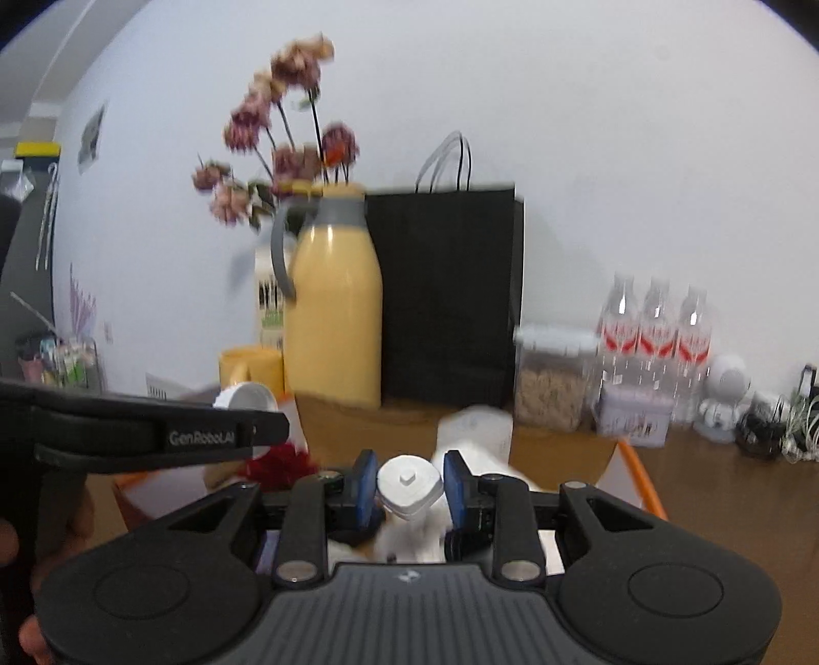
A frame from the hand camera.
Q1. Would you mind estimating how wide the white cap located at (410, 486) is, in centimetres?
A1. Approximately 2.3 cm.

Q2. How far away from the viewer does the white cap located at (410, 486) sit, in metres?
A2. Approximately 0.133 m.

